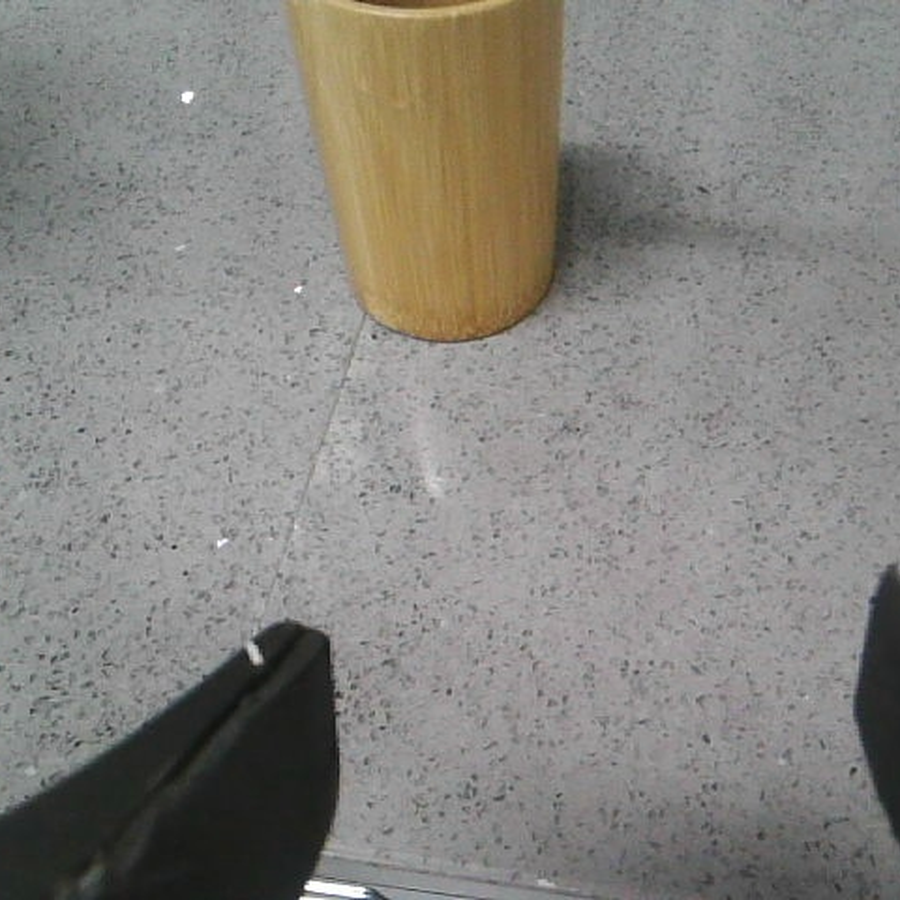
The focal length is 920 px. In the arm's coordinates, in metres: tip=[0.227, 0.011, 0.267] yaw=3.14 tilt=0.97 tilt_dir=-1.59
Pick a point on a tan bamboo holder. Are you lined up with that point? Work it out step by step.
Tan bamboo holder: pixel (432, 94)
Where the gripper would land if lowered vertically: (590, 893)
Gap right in the picture ≈ -0.040 m
Gap up in the picture ≈ 0.181 m
Picture right, in the arm's axes = (cos(yaw), sin(yaw)) = (cos(3.14), sin(3.14)) = (-1.000, 0.002)
Picture up, in the arm's axes = (-sin(yaw), cos(yaw)) = (-0.002, -1.000)
Move = gap right × picture right + gap up × picture up = -0.040 × (-1.000, 0.002) + 0.181 × (-0.002, -1.000) = (0.040, -0.181) m
Goal = tip + move = (0.227, 0.011) + (0.040, -0.181) = (0.267, -0.170) m
Length of the move = √(0.040² + (-0.181)²) = 0.185 m
Lined up (within 0.02 m)? 0.185 ≥ 0.02, so no
